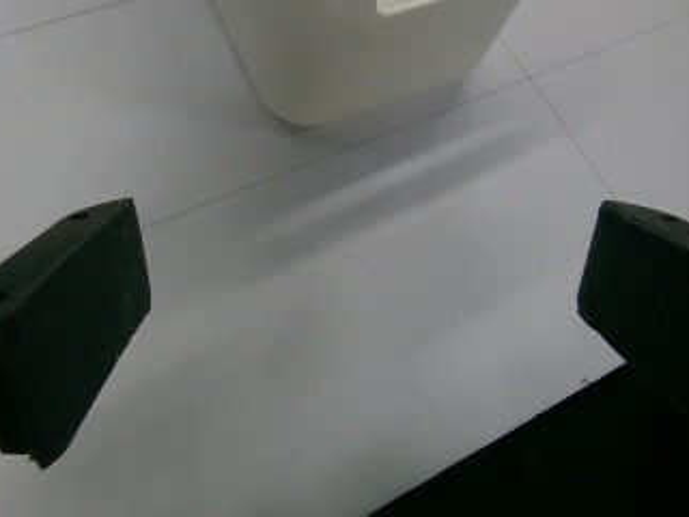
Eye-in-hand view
Question: Report the depth value at the white bin @ column 373, row 54. [cm]
Answer: 13.5

Question: What is the true 3D distance from the spot at column 141, row 212 to the spot at column 683, row 270? [cm]
Answer: 14.3

Question: The white bin @ column 373, row 54 to the spot at column 459, row 235, how far? [cm]
Answer: 6.6

